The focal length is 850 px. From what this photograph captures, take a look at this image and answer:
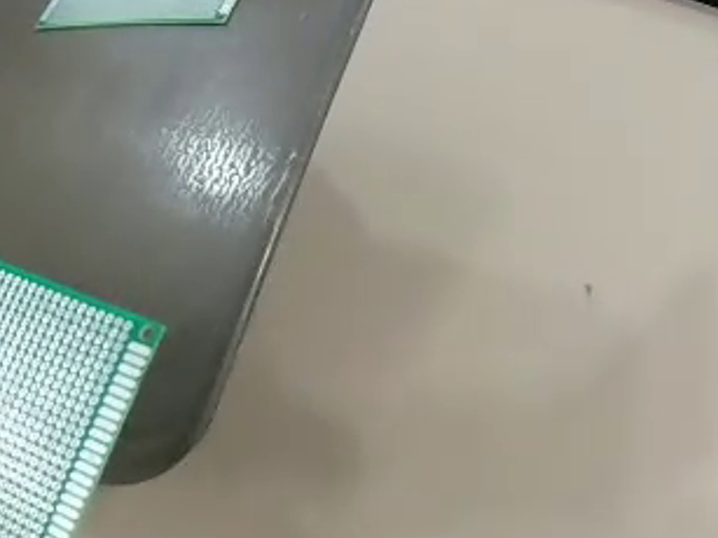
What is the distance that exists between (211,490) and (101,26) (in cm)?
29.3

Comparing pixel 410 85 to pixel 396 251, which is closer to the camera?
pixel 396 251

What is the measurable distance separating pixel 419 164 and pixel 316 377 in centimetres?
17.5

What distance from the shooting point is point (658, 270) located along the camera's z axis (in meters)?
0.550

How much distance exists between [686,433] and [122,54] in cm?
40.7

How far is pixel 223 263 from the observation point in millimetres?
368

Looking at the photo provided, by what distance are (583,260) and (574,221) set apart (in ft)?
0.104

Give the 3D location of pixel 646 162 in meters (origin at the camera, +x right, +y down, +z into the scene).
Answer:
(0.209, -0.080, 0.589)

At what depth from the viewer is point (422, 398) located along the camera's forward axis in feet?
1.733

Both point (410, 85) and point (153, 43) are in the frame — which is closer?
point (153, 43)

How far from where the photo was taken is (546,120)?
61.6 centimetres

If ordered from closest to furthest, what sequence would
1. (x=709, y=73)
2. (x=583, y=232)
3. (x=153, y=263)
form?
1. (x=153, y=263)
2. (x=583, y=232)
3. (x=709, y=73)

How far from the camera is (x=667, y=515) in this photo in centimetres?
47.6

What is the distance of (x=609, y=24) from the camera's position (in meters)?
0.653

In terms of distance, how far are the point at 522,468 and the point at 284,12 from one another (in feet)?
0.987

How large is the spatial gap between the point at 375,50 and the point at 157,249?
1.138 feet

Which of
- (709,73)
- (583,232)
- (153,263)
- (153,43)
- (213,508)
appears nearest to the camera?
(153,263)

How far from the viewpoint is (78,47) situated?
0.466 metres

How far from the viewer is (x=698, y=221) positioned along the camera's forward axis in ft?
1.849

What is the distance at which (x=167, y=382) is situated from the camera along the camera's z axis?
1.131ft

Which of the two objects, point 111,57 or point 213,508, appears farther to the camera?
point 213,508

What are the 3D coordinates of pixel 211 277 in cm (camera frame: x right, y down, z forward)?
(-6.4, 0.3, 36.6)

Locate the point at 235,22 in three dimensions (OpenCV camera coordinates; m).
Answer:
(-0.066, -0.135, 0.444)
